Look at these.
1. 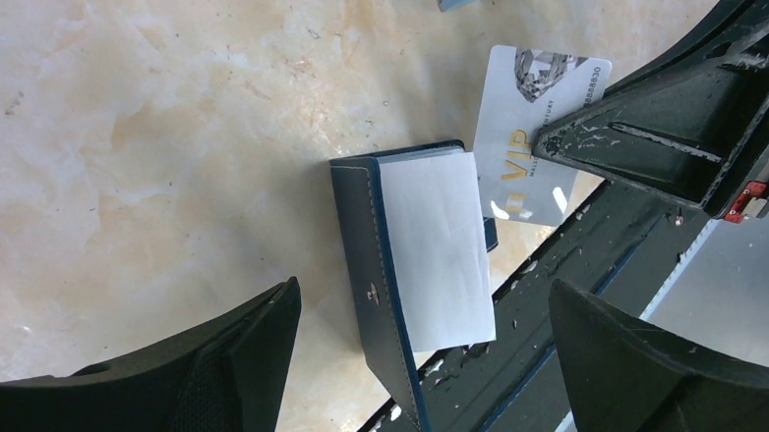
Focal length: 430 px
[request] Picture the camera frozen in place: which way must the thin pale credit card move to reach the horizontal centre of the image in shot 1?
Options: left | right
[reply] left
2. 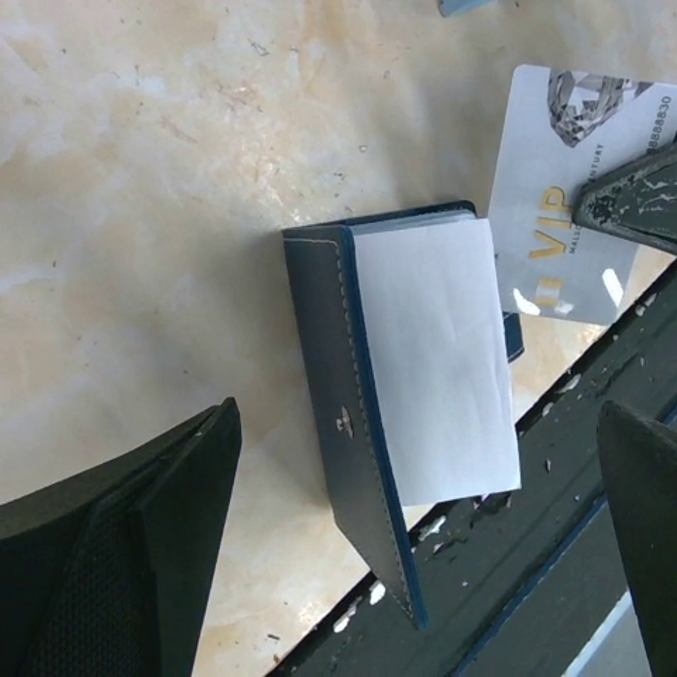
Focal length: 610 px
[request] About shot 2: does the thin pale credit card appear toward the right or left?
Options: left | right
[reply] right
